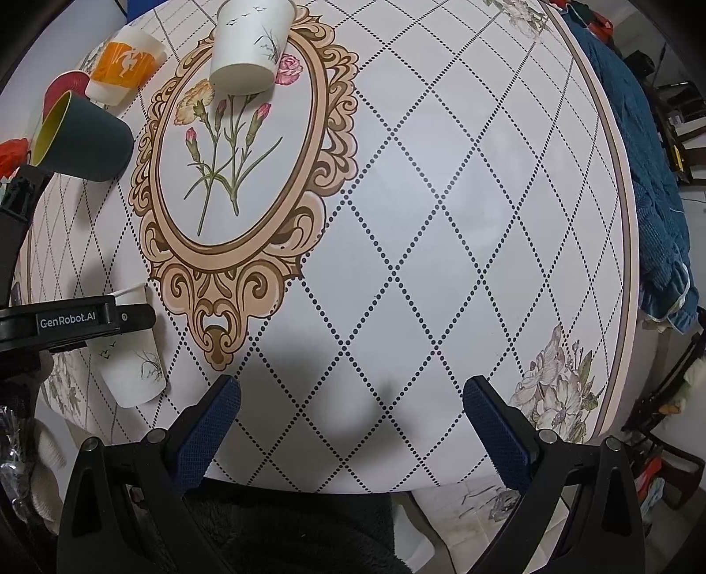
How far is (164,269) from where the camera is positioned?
18.5 cm

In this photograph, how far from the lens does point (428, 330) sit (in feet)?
0.618

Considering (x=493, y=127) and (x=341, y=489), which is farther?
(x=341, y=489)

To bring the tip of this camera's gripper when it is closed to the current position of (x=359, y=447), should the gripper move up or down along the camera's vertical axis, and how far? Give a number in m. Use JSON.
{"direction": "down", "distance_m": 0.084}

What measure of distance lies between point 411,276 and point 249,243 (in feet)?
0.386

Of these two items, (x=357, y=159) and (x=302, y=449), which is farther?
(x=302, y=449)

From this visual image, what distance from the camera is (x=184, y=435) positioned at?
66 millimetres

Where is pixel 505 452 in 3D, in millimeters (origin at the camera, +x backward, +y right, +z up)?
(-70, 51, -51)

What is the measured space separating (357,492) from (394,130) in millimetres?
305

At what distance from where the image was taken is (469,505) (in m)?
0.525

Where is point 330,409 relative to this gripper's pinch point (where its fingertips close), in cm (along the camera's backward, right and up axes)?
(-6.6, -1.7, -4.6)

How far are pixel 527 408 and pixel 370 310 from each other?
174mm

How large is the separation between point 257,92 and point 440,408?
29.7cm

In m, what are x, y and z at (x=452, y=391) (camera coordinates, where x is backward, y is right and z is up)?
(-0.194, 0.080, -0.071)

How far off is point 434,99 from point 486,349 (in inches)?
8.06

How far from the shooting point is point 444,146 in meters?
0.174

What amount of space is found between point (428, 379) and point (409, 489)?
4.56 inches

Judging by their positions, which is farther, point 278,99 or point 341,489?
point 341,489

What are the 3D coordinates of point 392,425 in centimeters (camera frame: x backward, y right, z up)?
(-19.7, 3.3, -9.9)

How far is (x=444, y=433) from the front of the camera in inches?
7.78

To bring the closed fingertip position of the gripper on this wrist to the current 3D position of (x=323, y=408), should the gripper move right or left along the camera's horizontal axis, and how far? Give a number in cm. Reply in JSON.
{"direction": "left", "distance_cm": 2.2}

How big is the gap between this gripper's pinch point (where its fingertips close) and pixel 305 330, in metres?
0.070

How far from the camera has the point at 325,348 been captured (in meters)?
0.191

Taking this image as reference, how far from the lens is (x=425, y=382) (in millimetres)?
193

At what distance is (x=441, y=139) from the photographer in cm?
17.3
